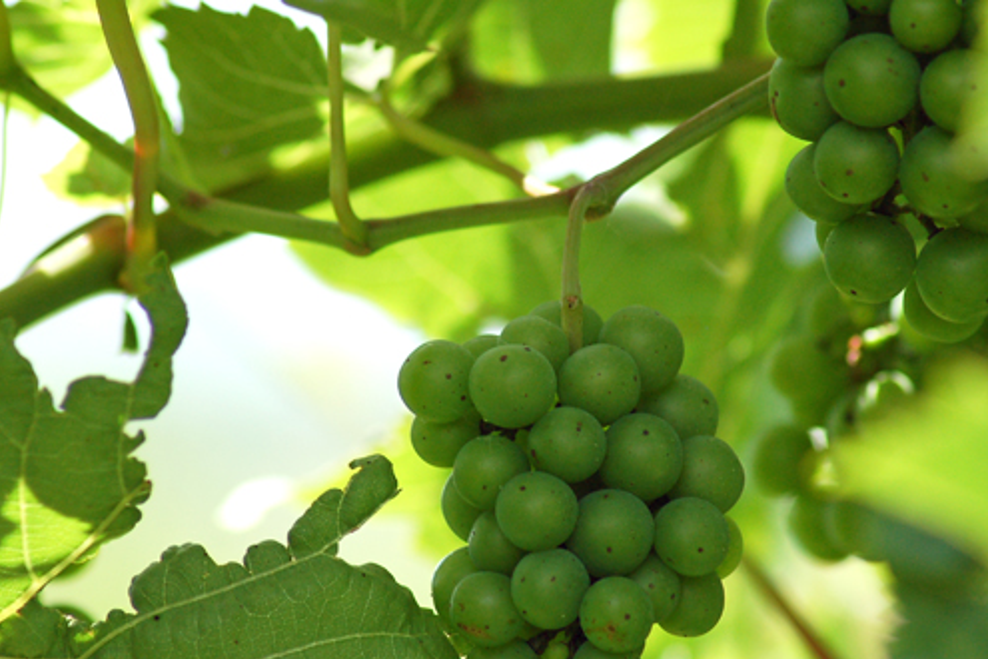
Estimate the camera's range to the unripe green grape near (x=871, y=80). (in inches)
9.1
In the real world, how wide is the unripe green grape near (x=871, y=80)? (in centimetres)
1.4
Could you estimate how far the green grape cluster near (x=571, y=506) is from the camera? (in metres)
0.245
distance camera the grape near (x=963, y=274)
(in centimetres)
24.4
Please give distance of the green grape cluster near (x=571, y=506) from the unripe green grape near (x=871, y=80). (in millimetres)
75
